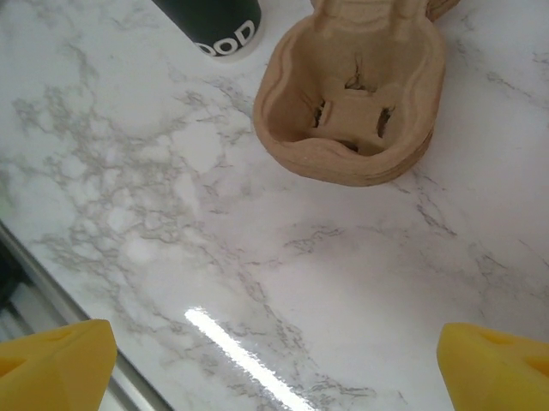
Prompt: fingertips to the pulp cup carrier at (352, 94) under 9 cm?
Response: nope

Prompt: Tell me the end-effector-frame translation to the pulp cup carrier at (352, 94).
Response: right by 5.2 cm; up by 4.6 cm; forward by 17.7 cm

